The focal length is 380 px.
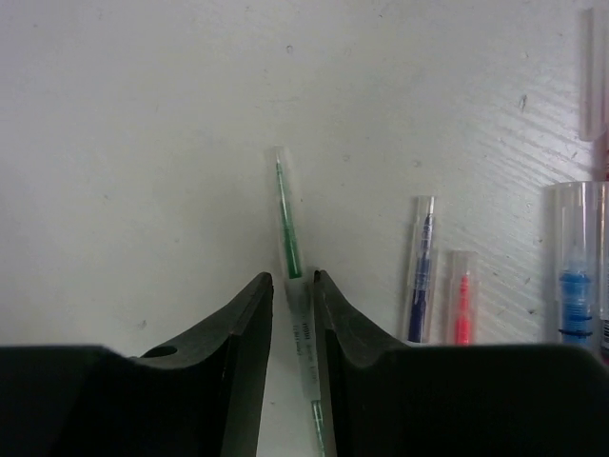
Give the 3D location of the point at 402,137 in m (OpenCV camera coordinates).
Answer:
(0.036, -0.035, 0.140)

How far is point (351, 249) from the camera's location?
14.7 centimetres

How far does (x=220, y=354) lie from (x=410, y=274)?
88 millimetres

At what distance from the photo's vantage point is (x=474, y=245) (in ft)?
0.441

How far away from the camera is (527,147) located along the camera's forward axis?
128 mm

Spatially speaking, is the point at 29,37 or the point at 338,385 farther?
the point at 29,37

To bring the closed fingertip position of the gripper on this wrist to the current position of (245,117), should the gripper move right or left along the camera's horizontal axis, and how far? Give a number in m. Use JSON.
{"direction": "left", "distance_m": 0.020}

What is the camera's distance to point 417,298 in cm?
13.9

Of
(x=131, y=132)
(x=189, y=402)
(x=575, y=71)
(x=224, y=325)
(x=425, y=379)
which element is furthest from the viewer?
(x=131, y=132)

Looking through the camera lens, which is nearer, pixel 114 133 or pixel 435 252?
pixel 435 252

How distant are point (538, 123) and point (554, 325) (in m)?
0.069

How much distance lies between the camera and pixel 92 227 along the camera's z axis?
182 mm

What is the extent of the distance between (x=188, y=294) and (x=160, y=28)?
4.73 inches

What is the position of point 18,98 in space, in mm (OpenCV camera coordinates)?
(-149, -69, 192)

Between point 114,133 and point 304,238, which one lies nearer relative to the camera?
point 304,238

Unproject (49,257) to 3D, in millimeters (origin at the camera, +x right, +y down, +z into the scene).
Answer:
(-132, 13, 191)

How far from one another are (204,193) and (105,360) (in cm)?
13.2

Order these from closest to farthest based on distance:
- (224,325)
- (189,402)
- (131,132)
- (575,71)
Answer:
(189,402)
(224,325)
(575,71)
(131,132)

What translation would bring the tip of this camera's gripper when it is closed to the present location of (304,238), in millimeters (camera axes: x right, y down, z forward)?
(4, -16, 3)

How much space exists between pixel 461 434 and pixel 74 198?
0.203m

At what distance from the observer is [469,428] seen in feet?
0.097

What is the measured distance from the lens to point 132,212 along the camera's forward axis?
175 millimetres

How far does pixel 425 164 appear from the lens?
5.42 inches

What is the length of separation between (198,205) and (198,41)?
0.233 feet

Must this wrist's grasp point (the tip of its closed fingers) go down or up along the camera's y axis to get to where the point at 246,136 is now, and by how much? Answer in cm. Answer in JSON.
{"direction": "up", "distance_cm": 5.9}

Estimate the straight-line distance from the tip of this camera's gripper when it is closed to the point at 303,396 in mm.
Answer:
50

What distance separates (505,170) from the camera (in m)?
0.130
